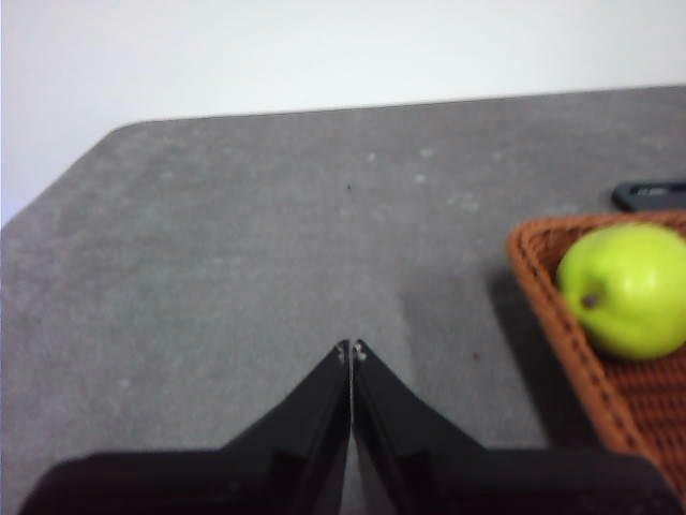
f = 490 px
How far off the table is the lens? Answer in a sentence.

It's 0.224 m up.

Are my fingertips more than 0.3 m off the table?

no

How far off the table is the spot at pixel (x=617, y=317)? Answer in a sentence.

Its height is 0.058 m.

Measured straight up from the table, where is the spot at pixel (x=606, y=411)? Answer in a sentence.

Its height is 0.061 m.

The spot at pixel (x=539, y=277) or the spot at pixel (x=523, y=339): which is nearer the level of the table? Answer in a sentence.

The spot at pixel (x=523, y=339) is lower.

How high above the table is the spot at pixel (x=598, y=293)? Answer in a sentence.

Its height is 0.066 m.

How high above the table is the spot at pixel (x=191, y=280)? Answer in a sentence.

Its height is 0.000 m.

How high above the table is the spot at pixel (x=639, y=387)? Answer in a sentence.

Its height is 0.015 m.

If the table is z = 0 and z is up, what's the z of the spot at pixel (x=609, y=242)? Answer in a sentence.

It's 0.082 m up.

